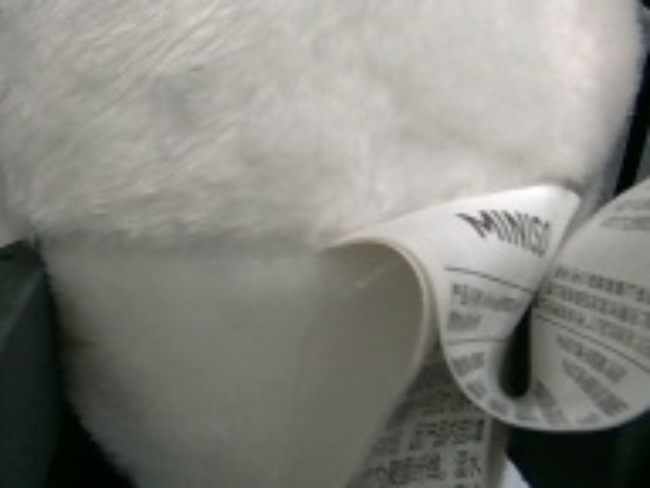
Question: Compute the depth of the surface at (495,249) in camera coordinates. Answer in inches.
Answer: 3.2 in

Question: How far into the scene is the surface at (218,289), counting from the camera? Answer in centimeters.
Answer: 8.2 cm

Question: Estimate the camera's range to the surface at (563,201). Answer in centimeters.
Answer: 8.9 cm

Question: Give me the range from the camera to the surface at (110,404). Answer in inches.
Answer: 3.7 in

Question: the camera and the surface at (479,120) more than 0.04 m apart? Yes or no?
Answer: yes

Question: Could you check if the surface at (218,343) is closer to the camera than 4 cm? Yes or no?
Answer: no

